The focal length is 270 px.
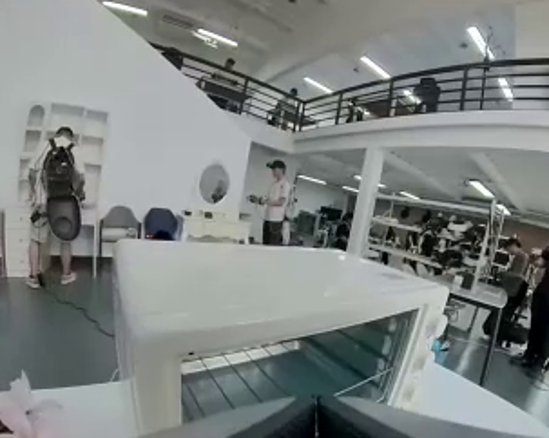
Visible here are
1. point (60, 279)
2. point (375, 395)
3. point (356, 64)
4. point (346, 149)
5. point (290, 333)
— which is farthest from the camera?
point (356, 64)

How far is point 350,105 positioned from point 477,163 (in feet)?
9.273

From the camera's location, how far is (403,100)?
4.578 meters

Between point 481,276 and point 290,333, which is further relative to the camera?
point 481,276

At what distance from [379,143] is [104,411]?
15.125ft

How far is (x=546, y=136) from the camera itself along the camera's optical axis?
84.96 inches

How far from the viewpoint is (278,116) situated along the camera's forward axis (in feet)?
20.437

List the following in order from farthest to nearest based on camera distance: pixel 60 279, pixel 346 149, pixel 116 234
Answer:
1. pixel 346 149
2. pixel 116 234
3. pixel 60 279

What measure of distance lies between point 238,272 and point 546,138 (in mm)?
3665

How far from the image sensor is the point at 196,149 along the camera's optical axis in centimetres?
381.3

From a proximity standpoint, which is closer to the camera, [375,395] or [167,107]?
[375,395]

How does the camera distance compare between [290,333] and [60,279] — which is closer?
[290,333]

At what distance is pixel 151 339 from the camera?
5.43 inches

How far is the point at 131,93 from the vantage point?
3230 millimetres

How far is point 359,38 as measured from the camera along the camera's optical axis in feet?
17.158

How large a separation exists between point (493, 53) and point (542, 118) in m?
3.885

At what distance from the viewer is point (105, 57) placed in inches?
117.36

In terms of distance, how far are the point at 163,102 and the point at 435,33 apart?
216.40 inches

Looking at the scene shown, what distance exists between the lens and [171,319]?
158 mm

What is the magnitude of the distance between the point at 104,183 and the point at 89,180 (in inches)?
7.07

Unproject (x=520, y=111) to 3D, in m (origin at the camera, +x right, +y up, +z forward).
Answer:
(2.734, 1.372, 2.365)

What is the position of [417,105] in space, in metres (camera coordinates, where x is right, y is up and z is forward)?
(2.371, 2.020, 4.226)

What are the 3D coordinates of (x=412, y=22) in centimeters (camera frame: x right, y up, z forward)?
(240.5, 378.8, 429.0)
